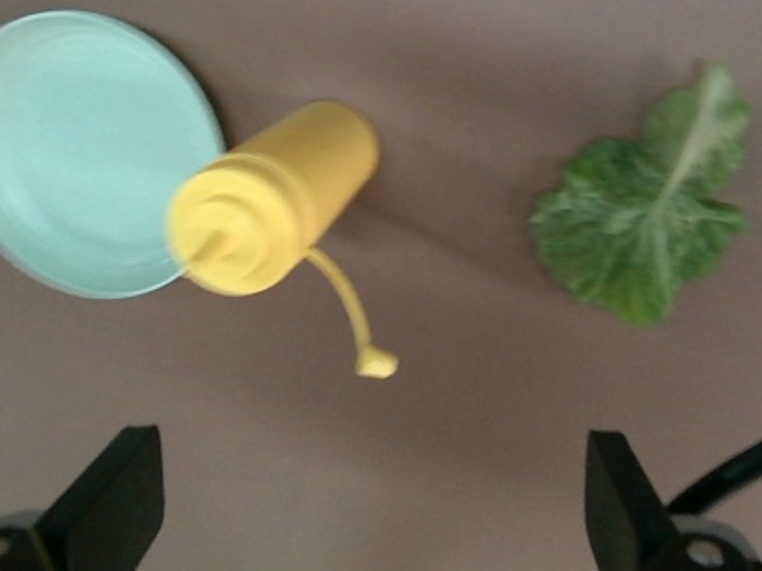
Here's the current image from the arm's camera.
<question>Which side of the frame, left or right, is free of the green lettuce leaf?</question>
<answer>left</answer>
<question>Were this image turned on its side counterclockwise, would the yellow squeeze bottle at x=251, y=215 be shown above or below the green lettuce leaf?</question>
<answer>below</answer>
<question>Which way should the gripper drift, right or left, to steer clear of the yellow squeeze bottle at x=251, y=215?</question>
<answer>right</answer>
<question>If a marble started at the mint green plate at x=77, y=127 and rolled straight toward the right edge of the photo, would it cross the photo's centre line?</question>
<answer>yes</answer>
